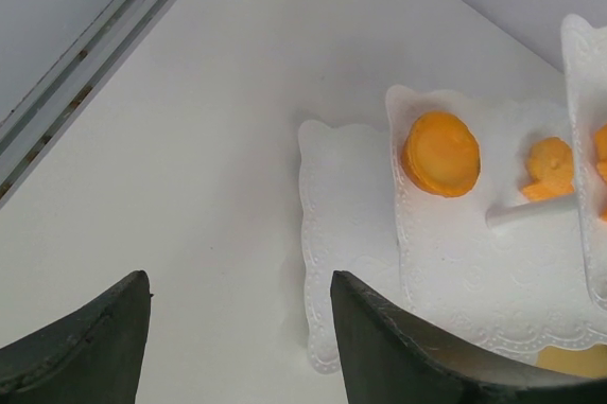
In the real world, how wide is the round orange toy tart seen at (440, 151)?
0.056 m

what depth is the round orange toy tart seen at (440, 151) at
0.314 m

